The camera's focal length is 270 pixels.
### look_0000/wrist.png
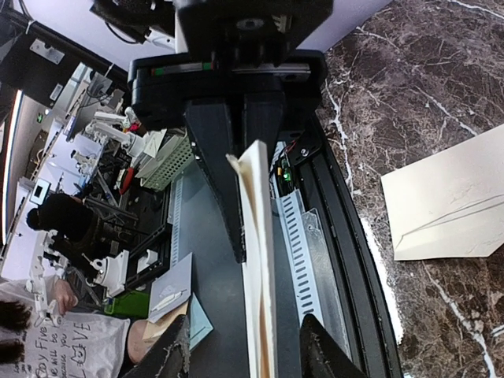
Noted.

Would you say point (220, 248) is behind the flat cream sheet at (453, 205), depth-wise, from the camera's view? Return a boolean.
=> true
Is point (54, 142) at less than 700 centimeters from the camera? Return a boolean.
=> true
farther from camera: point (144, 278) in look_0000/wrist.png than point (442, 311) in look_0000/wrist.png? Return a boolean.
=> true
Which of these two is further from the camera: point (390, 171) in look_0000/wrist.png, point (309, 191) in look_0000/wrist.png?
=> point (309, 191) in look_0000/wrist.png
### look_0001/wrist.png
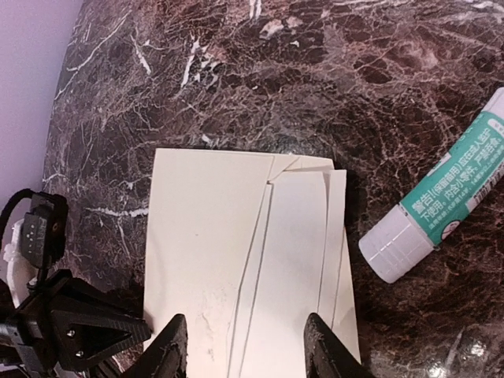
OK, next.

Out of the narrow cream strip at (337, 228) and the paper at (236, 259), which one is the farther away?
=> paper
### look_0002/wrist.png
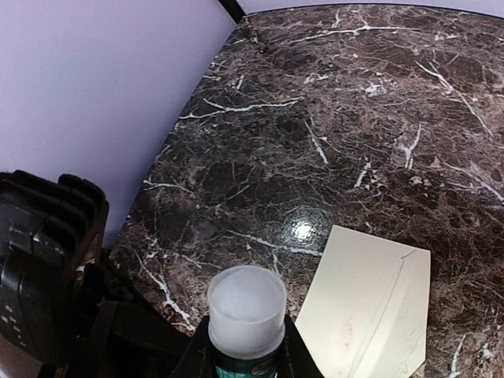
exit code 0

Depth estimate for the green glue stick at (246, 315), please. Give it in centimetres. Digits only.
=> 6.3
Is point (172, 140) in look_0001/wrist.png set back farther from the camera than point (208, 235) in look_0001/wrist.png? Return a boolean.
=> true
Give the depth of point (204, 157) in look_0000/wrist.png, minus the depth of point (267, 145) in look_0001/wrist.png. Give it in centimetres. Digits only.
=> -2.2
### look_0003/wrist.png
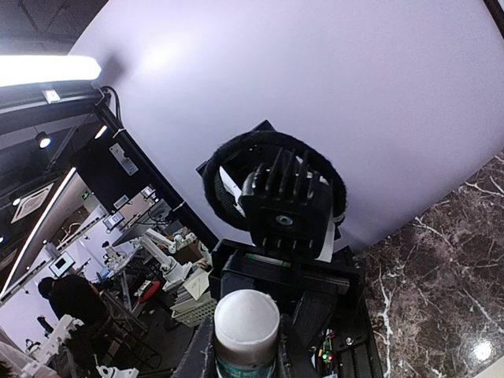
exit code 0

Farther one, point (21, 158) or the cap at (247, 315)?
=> point (21, 158)
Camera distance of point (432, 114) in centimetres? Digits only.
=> 52.2
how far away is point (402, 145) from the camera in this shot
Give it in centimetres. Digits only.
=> 56.0
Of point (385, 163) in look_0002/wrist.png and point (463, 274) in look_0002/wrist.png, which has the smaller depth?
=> point (463, 274) in look_0002/wrist.png
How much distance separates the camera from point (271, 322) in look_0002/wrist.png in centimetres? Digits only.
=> 6.4
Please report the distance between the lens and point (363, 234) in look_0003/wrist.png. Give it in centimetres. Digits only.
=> 65.0
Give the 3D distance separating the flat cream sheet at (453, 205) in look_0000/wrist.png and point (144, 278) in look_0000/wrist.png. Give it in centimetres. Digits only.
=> 77.0
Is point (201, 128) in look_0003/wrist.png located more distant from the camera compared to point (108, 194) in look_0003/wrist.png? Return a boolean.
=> false
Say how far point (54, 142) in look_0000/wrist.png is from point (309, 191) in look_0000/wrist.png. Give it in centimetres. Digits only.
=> 391.9
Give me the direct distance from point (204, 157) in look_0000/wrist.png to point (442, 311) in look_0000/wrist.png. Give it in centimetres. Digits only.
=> 29.2
